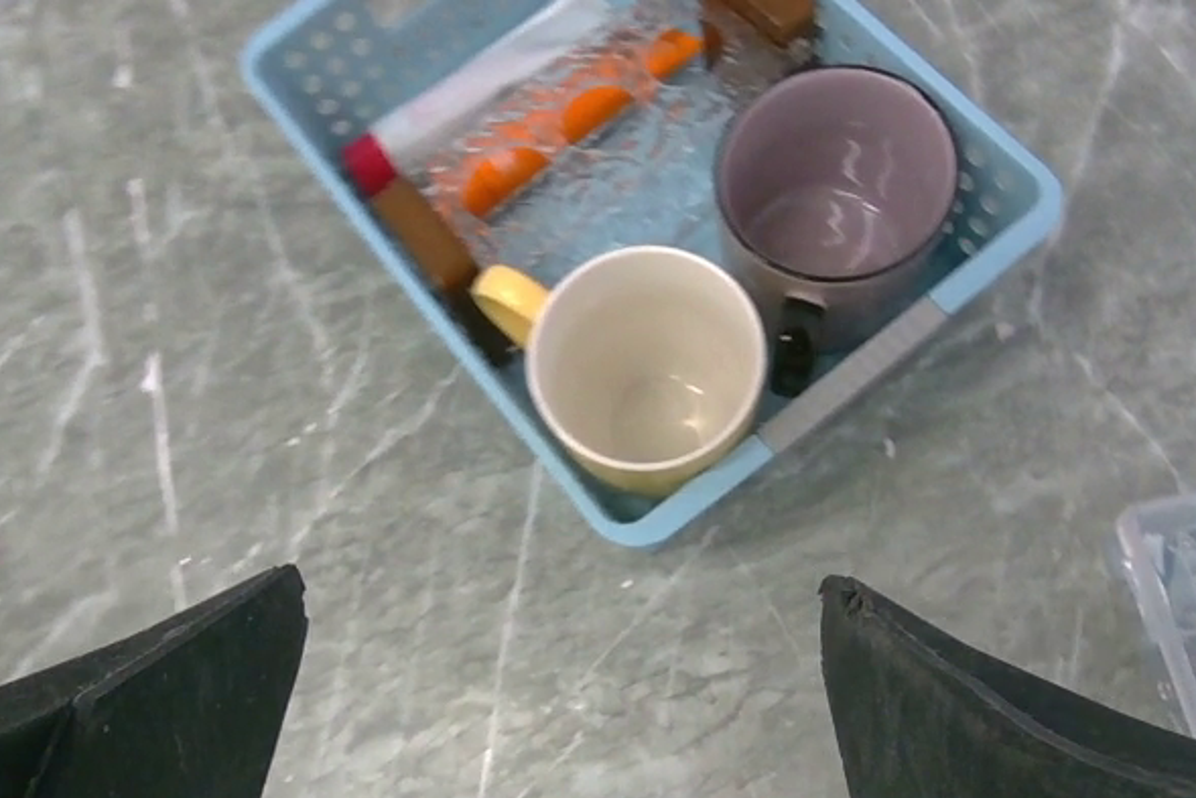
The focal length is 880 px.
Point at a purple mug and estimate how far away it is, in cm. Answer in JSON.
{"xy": [839, 167], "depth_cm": 37.6}
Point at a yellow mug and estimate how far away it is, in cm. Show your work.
Location: (640, 336)
Opposite edges: (590, 259), (706, 467)
Apparent span = sqrt((706 - 590)^2 + (467 - 259)^2) = 238 px
Actual span ≈ 8.5 cm
Depth = focal length * actual span / apparent span = 880 * 8.5 / 238 = 31.4 cm
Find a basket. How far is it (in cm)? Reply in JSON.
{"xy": [336, 61], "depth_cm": 41.5}
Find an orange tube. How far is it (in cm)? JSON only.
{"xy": [510, 167], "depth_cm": 37.9}
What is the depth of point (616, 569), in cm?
39.2
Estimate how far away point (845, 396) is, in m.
0.309
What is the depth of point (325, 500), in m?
0.422
